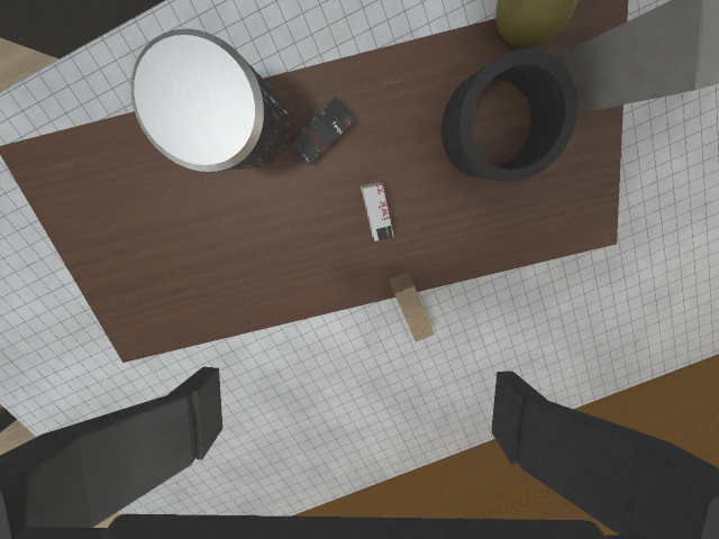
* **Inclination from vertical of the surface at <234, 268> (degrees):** 90
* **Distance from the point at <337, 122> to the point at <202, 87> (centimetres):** 11.8
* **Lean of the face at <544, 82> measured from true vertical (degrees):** 0
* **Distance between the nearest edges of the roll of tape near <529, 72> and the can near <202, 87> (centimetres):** 13.9
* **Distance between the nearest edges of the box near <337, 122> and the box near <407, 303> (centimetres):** 14.1
